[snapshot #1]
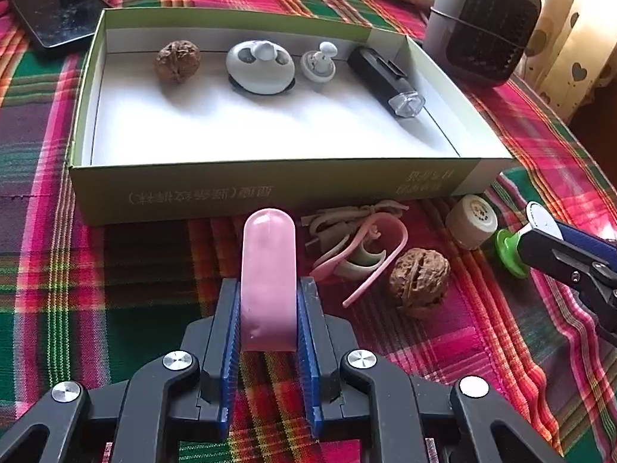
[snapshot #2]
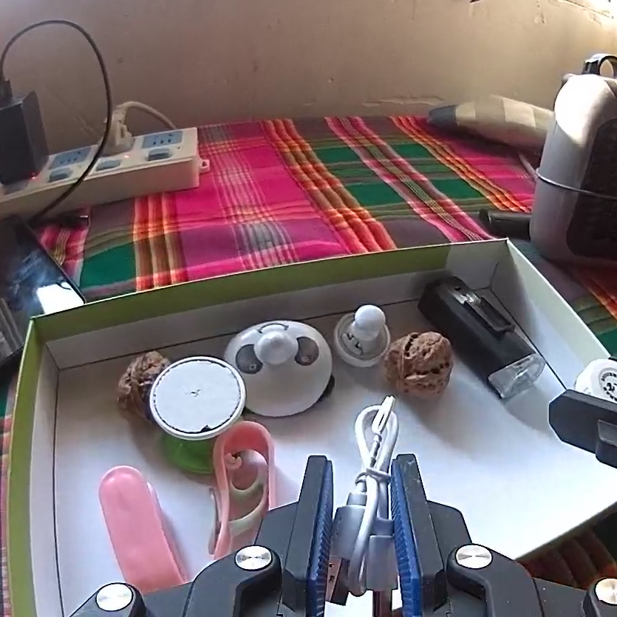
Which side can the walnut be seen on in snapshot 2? Right.
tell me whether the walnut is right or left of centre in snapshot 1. Left.
